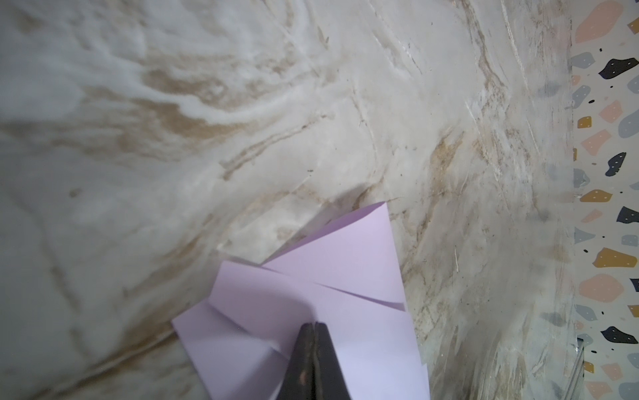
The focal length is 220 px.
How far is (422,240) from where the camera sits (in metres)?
0.15

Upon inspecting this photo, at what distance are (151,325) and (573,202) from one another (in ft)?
2.19

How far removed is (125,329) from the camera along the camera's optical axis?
0.211 feet

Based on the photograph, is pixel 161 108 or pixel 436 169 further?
pixel 436 169

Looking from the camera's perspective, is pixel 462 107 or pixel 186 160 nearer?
pixel 186 160

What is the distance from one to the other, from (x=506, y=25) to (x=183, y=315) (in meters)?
0.35

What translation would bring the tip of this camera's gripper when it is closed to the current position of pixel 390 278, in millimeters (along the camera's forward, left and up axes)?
(22, -40, 18)

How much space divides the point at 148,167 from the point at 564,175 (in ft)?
1.92

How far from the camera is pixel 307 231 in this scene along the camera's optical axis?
0.10m

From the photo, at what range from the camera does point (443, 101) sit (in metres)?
0.16

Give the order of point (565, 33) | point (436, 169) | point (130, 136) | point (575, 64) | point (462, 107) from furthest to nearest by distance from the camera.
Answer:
point (575, 64)
point (565, 33)
point (462, 107)
point (436, 169)
point (130, 136)

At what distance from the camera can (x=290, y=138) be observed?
0.09 metres

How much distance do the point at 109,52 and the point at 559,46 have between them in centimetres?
58.0

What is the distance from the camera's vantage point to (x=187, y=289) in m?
0.07

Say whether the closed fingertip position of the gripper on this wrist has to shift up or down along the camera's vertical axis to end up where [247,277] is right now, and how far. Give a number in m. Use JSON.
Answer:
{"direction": "up", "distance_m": 0.028}

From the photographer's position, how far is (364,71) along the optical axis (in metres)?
0.12

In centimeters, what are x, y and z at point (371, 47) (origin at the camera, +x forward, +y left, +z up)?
(12.0, -3.0, 8.2)

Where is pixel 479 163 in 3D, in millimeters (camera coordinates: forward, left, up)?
(196, -144, 38)

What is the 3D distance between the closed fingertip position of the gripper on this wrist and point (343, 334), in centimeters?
1.7

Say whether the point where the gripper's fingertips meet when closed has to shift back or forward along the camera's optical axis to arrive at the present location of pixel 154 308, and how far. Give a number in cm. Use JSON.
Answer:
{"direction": "back", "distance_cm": 2.6}

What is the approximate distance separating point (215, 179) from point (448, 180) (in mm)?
160

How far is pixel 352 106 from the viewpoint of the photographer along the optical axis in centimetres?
11.3

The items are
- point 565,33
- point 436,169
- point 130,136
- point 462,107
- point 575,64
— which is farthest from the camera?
point 575,64

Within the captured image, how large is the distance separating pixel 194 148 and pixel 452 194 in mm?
172

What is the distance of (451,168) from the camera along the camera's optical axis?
0.17m

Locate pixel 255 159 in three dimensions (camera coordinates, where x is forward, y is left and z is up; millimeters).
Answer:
(85, 23, 18)

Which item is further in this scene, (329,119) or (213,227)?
(329,119)
